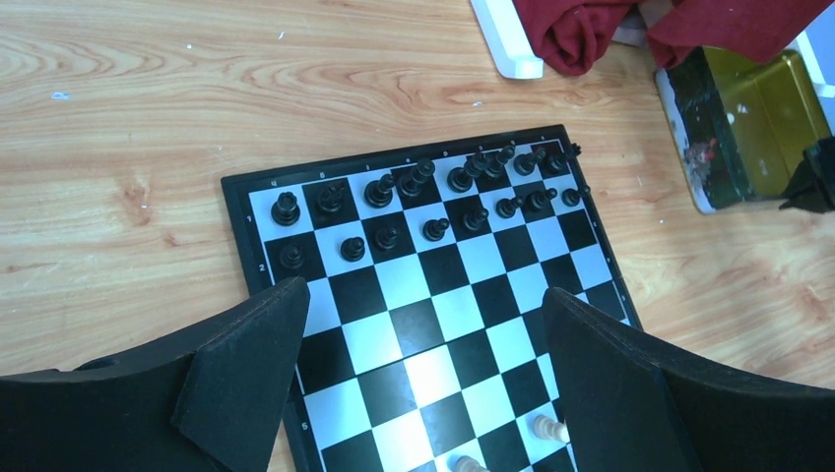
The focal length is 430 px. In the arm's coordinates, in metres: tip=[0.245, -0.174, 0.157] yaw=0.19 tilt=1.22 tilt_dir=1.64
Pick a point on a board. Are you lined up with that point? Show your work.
Board: pixel (424, 387)
Going straight down, the gripper lands at: (354, 331)
Error right in the image ≈ 0.048 m
Error up in the image ≈ -0.032 m
Image right, in the arm's axes = (cos(yaw), sin(yaw)) = (cos(0.19), sin(0.19)) = (0.982, 0.189)
Image up, in the arm's axes = (-sin(yaw), cos(yaw)) = (-0.189, 0.982)
Move = error right × image right + error up × image up = 0.048 × (0.982, 0.189) + (-0.032) × (-0.189, 0.982) = (0.053, -0.022) m
Target = tip + move = (0.245, -0.174) + (0.053, -0.022) = (0.298, -0.196) m
Length of the move = √(0.053² + (-0.022)²) = 0.057 m
Lined up (within 0.02 m)? 0.057 ≥ 0.02, so no
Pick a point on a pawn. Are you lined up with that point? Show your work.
Pawn: pixel (548, 430)
Going straight down, the gripper lands at: (354, 331)
Error right in the image ≈ 0.138 m
Error up in the image ≈ -0.058 m
Image right, in the arm's axes = (cos(yaw), sin(yaw)) = (cos(0.19), sin(0.19)) = (0.982, 0.189)
Image up, in the arm's axes = (-sin(yaw), cos(yaw)) = (-0.189, 0.982)
Move = error right × image right + error up × image up = 0.138 × (0.982, 0.189) + (-0.058) × (-0.189, 0.982) = (0.146, -0.031) m
Target = tip + move = (0.245, -0.174) + (0.146, -0.031) = (0.391, -0.205) m
Length of the move = √(0.146² + (-0.031)²) = 0.149 m
Lined up (within 0.02 m)? 0.149 ≥ 0.02, so no
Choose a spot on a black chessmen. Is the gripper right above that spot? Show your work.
Black chessmen: pixel (286, 211)
Going straight down, the gripper lands at: (354, 331)
Error right in the image ≈ -0.050 m
Error up in the image ≈ 0.069 m
Image right, in the arm's axes = (cos(yaw), sin(yaw)) = (cos(0.19), sin(0.19)) = (0.982, 0.189)
Image up, in the arm's axes = (-sin(yaw), cos(yaw)) = (-0.189, 0.982)
Move = error right × image right + error up × image up = -0.050 × (0.982, 0.189) + 0.069 × (-0.189, 0.982) = (-0.062, 0.058) m
Target = tip + move = (0.245, -0.174) + (-0.062, 0.058) = (0.183, -0.116) m
Length of the move = √((-0.062)² + 0.058²) = 0.085 m
Lined up (within 0.02 m)? 0.085 ≥ 0.02, so no
